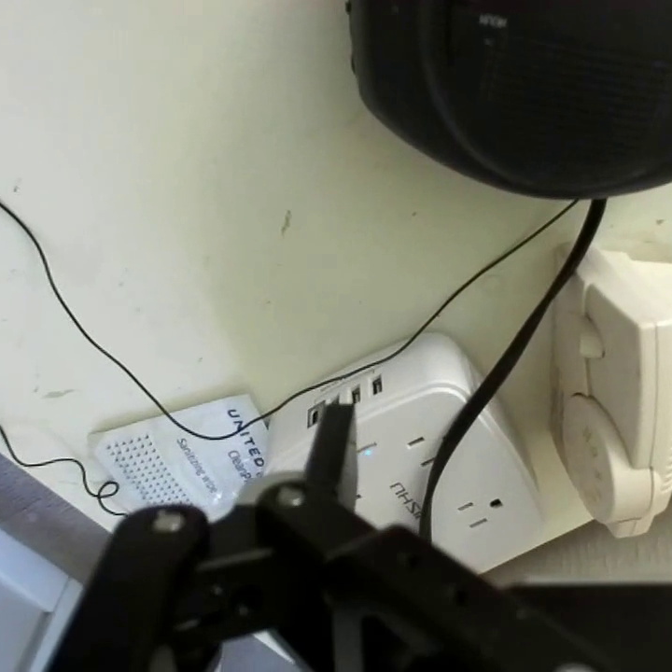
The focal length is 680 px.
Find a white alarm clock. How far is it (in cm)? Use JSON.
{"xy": [640, 373], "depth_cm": 23.9}
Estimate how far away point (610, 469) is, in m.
0.261
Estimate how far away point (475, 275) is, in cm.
28.5
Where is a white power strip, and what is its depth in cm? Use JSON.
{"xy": [393, 430], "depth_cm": 27.6}
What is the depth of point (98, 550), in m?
1.287
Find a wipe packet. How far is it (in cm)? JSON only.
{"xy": [174, 457], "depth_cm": 31.8}
